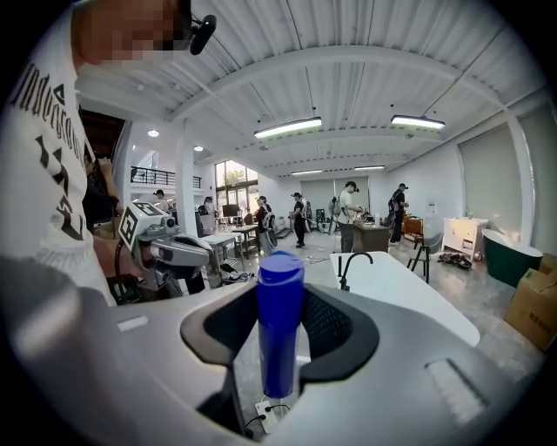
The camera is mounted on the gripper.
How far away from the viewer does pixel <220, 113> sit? 1.8 m
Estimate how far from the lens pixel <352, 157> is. 4.1 m
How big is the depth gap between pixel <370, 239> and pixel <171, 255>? 1.9 m
